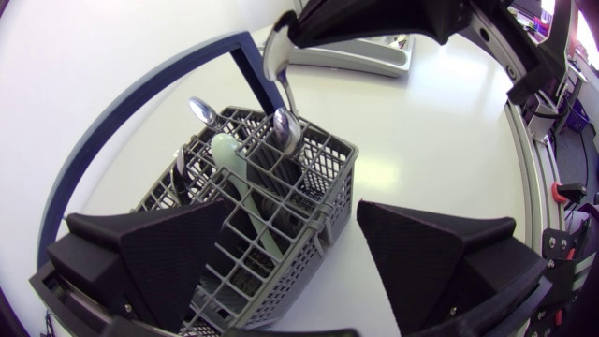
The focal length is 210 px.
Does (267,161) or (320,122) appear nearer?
(267,161)

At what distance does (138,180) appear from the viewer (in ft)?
1.205

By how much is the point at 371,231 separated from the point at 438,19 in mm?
104

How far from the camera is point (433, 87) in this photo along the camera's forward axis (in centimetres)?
33.2

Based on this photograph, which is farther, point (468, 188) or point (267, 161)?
point (468, 188)

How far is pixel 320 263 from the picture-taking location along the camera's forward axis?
0.197m

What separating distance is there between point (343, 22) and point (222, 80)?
0.514 meters

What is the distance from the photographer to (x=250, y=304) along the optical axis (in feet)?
0.327

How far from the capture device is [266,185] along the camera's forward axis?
15.7cm

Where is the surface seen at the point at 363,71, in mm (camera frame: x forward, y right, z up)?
(403, 152, 170)

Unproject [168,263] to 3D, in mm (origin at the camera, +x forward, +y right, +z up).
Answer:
(52, -38, -35)

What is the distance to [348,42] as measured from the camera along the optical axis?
0.427 metres

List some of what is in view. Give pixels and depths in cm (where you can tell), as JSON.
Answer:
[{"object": "blue hoop handle", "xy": [122, 111]}, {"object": "slim polished steel utensil", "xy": [280, 65]}, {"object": "grey plastic lattice basket", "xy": [280, 280], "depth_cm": 11.3}]

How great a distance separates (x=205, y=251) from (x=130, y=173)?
45.8 cm

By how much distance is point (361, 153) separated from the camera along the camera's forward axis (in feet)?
0.929

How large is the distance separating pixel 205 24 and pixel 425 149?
78.6 centimetres

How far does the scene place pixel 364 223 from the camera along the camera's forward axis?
0.320 feet

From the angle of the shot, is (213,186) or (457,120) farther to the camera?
(457,120)
